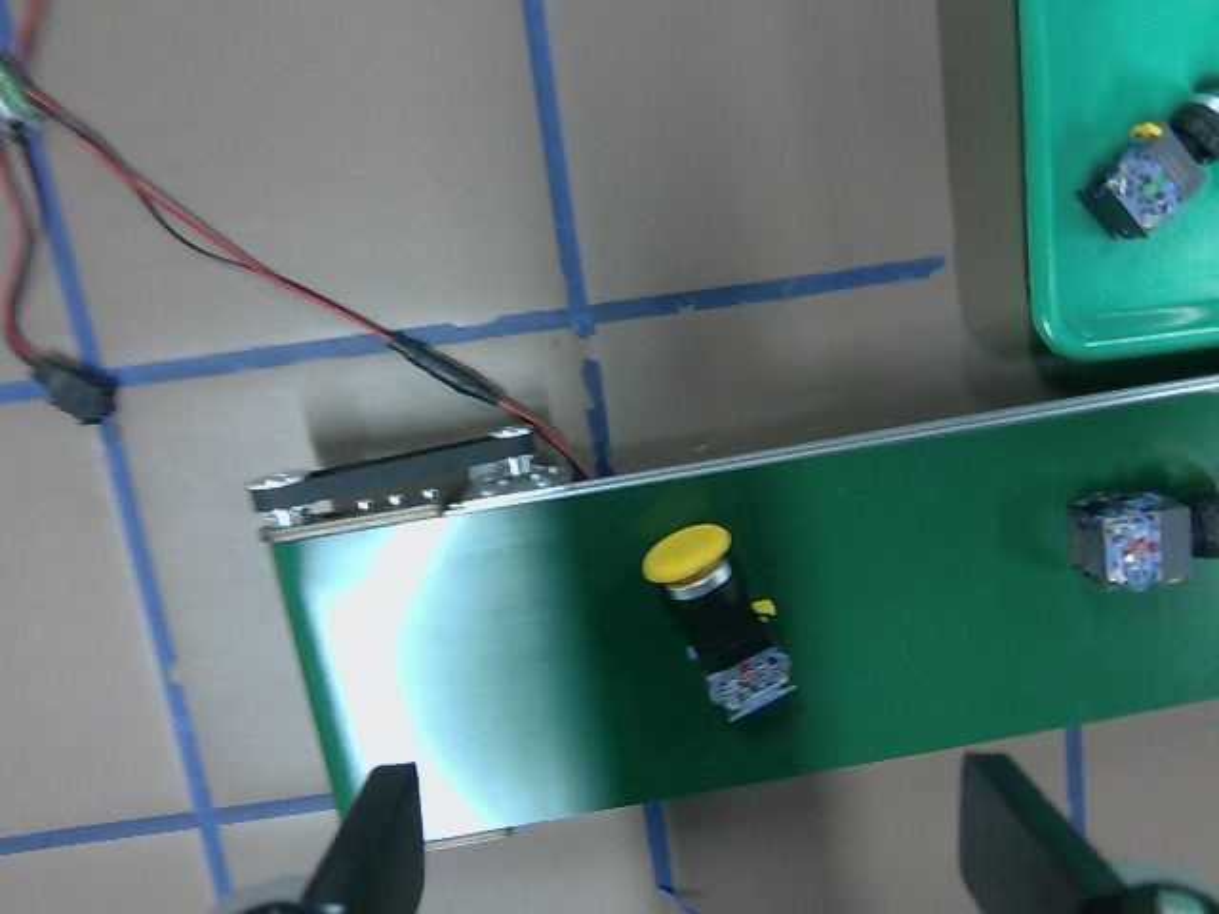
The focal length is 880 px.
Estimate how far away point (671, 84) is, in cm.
42.0
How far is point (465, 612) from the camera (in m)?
0.39
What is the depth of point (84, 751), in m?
0.47
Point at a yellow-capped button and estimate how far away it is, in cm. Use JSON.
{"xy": [688, 553], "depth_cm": 38.2}
